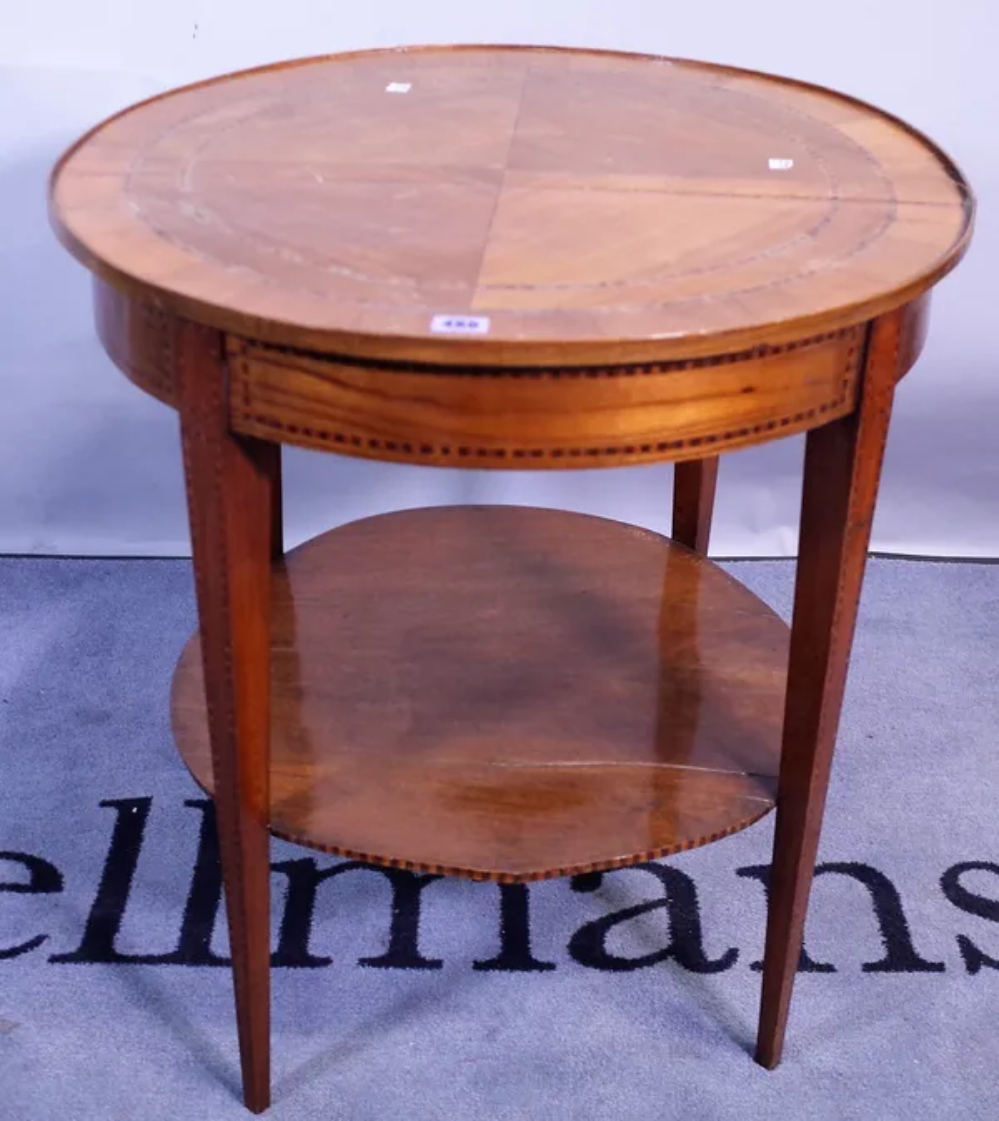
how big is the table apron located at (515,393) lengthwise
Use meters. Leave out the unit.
0.498
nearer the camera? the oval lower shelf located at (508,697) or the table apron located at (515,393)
table apron
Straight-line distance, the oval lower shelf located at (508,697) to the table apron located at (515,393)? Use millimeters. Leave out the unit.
513
